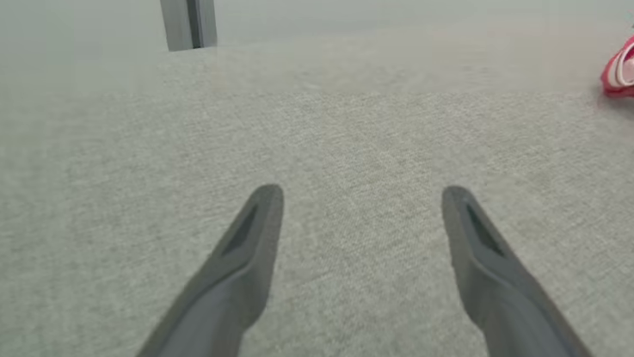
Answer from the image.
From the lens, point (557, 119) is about 21.4 cm away.
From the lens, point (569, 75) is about 26.4 cm away.
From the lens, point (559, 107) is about 22.4 cm away.
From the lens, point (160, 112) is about 20.6 cm away.
